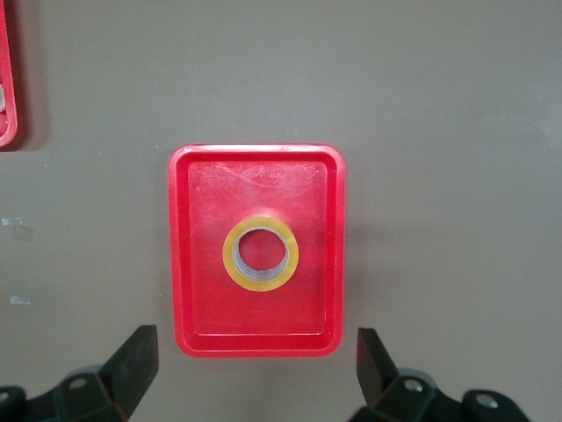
> If I'm looking through this camera, how far away is the tape at (x=261, y=253)? Answer in a sentence.
It's 0.546 m away.
> Find the distance between the point at (x=531, y=142) and the camera. Tell me briefly.
Estimated at 0.528 m.
> Guess how far the point at (x=58, y=206) is from the lens. Answer in a sentence.
It's 0.536 m away.
> How far is the point at (x=213, y=115) from me, looking through this camera? Tell me briefly.
About 0.521 m.
